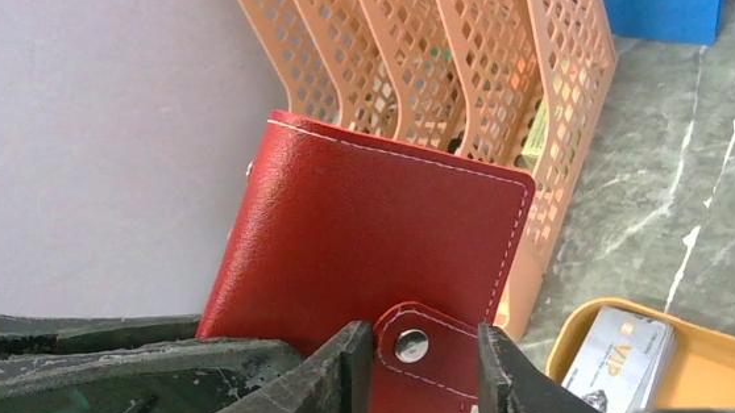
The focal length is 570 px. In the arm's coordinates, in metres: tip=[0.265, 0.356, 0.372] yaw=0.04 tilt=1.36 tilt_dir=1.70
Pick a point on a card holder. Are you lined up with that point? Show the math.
Card holder: pixel (380, 224)
Spot straight below the gripper: (424, 339)
Gap right in the picture: about 0.000 m
Gap up in the picture: about 0.022 m
Picture right, in the arm's axes = (cos(yaw), sin(yaw)) = (cos(0.04), sin(0.04)) = (0.999, 0.040)
Picture up, in the arm's axes = (-sin(yaw), cos(yaw)) = (-0.040, 0.999)
Move = gap right * picture right + gap up * picture up = 0.000 * (0.999, 0.040) + 0.022 * (-0.040, 0.999) = (-0.001, 0.022) m
Goal = tip + move = (0.265, 0.356) + (-0.001, 0.022) = (0.264, 0.378) m
Distance to move = sqrt((-0.001)^2 + 0.022^2) = 0.022 m
Lined up (within 0.02 m)? 0.022 >= 0.02, so no
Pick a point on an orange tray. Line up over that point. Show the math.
Orange tray: pixel (729, 375)
Spot straight below the gripper: (424, 339)
Gap right in the picture: about 0.083 m
Gap up in the picture: about 0.075 m (measured in the arm's xy plane; from this camera angle, the point appears below the landing spot)
Picture right, in the arm's axes = (cos(yaw), sin(yaw)) = (cos(0.04), sin(0.04)) = (0.999, 0.040)
Picture up, in the arm's axes = (-sin(yaw), cos(yaw)) = (-0.040, 0.999)
Move = gap right * picture right + gap up * picture up = 0.083 * (0.999, 0.040) + 0.075 * (-0.040, 0.999) = (0.080, 0.078) m
Goal = tip + move = (0.265, 0.356) + (0.080, 0.078) = (0.345, 0.434) m
Distance to move = sqrt(0.080^2 + 0.078^2) = 0.112 m
Lined up before moving (within 0.02 m)? 0.112 >= 0.02, so no
